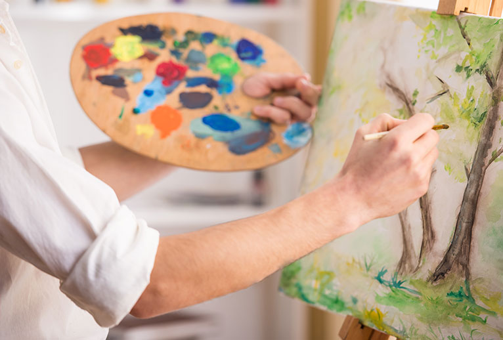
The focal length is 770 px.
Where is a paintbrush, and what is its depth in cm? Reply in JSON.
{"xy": [385, 132], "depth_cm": 78.6}
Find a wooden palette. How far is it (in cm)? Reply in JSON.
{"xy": [182, 90], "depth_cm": 103.9}
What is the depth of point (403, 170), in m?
0.77
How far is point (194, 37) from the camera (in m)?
1.07
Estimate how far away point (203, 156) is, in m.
1.00
